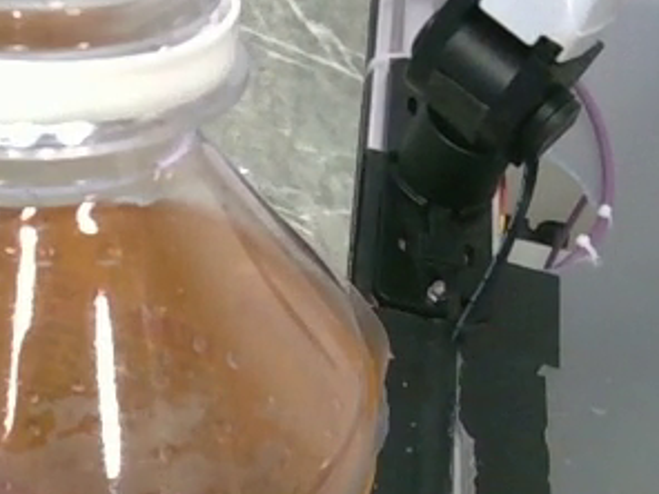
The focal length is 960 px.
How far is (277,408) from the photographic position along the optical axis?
7.3 cm

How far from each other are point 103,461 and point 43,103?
0.081 ft

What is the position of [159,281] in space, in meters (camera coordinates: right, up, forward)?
(-0.013, -0.002, 0.070)

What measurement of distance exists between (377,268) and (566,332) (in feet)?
0.387

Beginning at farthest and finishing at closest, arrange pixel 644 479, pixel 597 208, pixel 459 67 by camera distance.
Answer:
pixel 597 208, pixel 644 479, pixel 459 67

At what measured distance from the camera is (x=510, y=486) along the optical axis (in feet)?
1.754

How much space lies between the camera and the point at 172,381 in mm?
68

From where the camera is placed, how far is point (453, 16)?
1.710ft

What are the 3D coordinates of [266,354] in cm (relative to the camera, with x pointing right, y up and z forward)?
(-0.5, -0.8, 7.4)

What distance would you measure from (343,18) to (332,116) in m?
0.096

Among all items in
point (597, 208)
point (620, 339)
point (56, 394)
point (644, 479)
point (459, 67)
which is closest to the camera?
point (56, 394)

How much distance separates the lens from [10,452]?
0.198ft

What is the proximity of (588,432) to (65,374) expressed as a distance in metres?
0.539

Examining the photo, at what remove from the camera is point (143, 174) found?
71 mm

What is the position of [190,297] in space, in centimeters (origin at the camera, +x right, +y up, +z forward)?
(-1.0, -0.4, 7.1)

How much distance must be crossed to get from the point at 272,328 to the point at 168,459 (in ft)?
0.050

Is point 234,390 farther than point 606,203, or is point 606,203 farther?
point 606,203

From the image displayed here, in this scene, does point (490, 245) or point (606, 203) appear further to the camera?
point (606, 203)

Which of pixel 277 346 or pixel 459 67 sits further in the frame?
pixel 459 67

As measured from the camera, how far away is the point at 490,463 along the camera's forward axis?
53.8cm

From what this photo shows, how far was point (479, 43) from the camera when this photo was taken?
1.696 feet

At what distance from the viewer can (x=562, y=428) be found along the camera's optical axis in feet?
1.859
